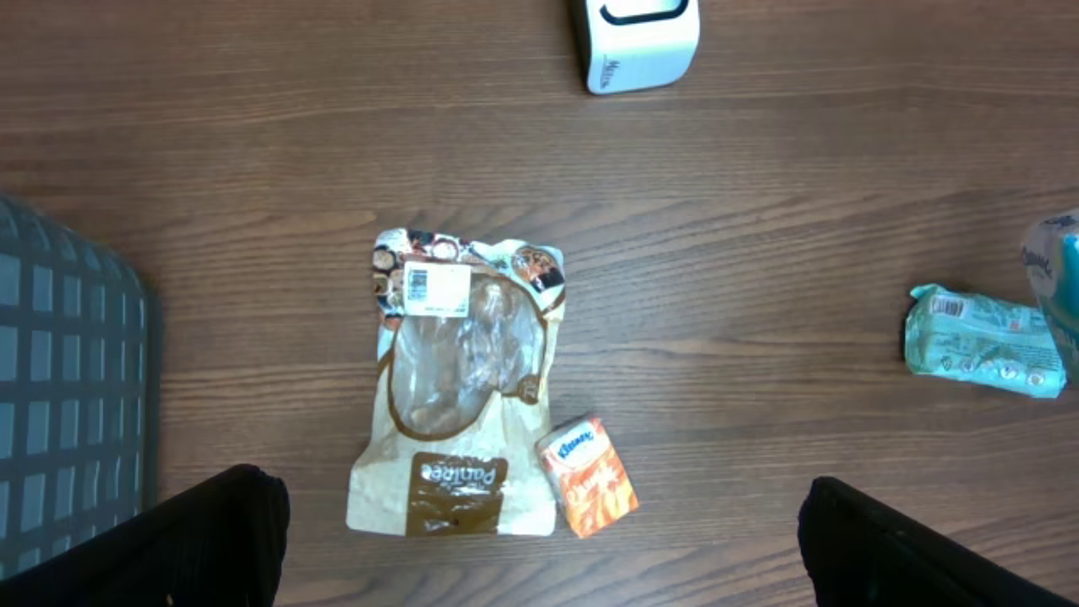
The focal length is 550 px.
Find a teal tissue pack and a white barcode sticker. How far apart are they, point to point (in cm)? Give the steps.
Teal tissue pack: at (980, 339), depth: about 44.6 cm
White barcode sticker: at (435, 280), depth: about 41.0 cm
Offset across the image: about 44.3 cm
Depth offset = 44.6 - 41.0 = 3.6 cm
Straight-line distance = sqrt(offset across the image^2 + depth offset^2) = sqrt(44.3^2 + 3.6^2) = 44.4 cm
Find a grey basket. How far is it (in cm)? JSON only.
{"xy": [80, 326], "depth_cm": 31.2}
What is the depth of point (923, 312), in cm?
45.4
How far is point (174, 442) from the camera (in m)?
0.412
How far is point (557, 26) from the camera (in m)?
0.483
